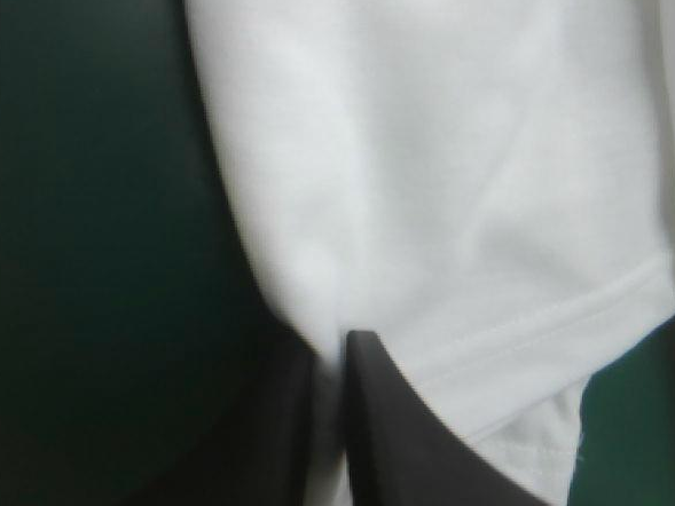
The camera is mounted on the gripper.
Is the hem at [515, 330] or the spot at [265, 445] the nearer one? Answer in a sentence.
The spot at [265, 445] is in front.

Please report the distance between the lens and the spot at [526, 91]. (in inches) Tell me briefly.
Looks like 5.2 in.

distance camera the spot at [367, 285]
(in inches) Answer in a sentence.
The spot at [367, 285] sits about 5.0 in away.

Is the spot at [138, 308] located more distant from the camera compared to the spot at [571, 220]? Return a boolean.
false

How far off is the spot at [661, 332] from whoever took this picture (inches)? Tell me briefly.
Maybe 6.5 in.

